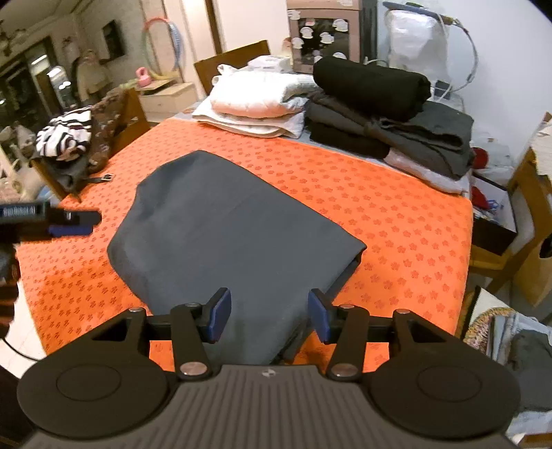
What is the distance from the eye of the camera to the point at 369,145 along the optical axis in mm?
427

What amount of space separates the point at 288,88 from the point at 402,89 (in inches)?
8.41

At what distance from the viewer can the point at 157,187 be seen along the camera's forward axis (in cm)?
32.9

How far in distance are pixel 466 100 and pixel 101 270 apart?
121.8 centimetres

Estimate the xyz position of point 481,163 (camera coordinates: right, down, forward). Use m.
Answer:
(0.777, -0.258, 0.685)

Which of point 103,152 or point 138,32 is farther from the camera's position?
point 138,32

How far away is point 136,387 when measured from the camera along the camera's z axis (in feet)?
0.15

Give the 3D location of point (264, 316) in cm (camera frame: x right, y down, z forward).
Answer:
(-0.5, 7.4, 22.2)

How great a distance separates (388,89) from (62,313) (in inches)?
24.70

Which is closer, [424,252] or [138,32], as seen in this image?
[424,252]

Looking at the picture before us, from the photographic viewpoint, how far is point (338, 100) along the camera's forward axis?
421 millimetres

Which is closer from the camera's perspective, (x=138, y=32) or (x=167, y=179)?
(x=167, y=179)

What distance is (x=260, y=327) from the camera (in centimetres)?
21.7

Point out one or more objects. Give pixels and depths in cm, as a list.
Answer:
- grey garment (228,238): 27.9 cm
- orange desk (397,214): 34.4 cm

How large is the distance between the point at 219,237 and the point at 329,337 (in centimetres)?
21.0

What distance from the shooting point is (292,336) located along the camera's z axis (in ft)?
0.70

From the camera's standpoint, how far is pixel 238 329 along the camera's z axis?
0.22 metres

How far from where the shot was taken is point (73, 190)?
1.562 ft
